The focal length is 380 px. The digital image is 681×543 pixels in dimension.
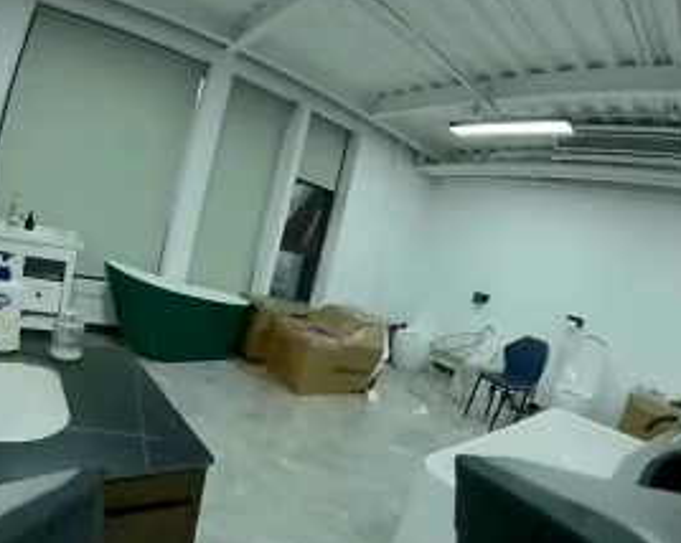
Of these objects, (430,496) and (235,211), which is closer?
(430,496)

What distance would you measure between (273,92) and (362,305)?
2.67 meters

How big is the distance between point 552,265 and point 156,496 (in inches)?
175.35

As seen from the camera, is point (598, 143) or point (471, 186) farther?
point (471, 186)

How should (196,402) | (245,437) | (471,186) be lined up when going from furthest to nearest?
(471,186)
(196,402)
(245,437)

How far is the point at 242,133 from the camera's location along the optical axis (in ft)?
11.64

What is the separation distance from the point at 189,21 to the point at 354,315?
111.65 inches

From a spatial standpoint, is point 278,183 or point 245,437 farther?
point 278,183

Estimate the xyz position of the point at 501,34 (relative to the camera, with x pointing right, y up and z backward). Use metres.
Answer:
(1.192, 1.682, -2.470)

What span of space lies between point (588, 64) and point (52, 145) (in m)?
4.13

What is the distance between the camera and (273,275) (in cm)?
422.8

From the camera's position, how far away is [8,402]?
43.3cm

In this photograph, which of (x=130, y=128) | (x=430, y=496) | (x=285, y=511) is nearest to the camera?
(x=430, y=496)

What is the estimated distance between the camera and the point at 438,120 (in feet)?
13.70

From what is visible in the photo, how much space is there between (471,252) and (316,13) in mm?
3249

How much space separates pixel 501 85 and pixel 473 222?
202.0cm

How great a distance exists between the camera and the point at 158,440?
49.9 cm

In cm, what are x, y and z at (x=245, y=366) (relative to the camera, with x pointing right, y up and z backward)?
(-78.8, -80.6, -308.5)

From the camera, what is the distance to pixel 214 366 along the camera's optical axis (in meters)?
2.89

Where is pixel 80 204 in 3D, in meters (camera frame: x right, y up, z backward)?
(-2.101, 0.575, -2.661)

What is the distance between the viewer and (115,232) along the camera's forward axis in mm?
2904

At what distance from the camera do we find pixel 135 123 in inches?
112.93

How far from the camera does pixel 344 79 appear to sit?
3728 mm
